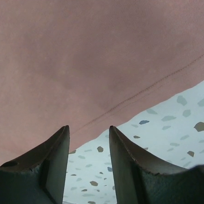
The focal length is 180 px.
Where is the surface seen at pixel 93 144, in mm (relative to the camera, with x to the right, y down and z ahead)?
(-12, 55, 235)

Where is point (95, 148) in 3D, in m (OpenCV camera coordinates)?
(-0.009, 0.061, 0.241)

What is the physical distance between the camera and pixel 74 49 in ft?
0.483

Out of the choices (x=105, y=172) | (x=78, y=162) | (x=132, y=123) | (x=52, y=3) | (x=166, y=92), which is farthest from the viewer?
(x=105, y=172)

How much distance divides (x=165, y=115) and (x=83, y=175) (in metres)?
0.170

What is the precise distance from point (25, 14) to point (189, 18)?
11.9 cm

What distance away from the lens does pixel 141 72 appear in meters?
0.166

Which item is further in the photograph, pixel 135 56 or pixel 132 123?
pixel 132 123

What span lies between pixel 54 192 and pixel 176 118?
0.167 m

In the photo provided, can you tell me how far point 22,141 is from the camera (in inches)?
8.84

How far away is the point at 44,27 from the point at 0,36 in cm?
3.6

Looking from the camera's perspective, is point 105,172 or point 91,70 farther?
point 105,172

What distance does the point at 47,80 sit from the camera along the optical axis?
0.546 ft

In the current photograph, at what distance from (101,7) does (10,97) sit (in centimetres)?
12.0

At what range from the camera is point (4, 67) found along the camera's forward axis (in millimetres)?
154

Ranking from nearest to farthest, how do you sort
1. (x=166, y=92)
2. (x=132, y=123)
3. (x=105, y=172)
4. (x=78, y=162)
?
(x=166, y=92) < (x=132, y=123) < (x=78, y=162) < (x=105, y=172)

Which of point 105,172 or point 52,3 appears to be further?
point 105,172

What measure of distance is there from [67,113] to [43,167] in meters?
0.130

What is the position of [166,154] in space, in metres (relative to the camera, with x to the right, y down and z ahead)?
(0.091, 0.075, 0.260)

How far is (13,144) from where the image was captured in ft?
0.749

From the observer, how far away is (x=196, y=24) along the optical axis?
14.1 cm

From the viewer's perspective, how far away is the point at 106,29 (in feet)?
0.455

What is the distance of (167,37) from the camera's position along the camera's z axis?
0.146 meters
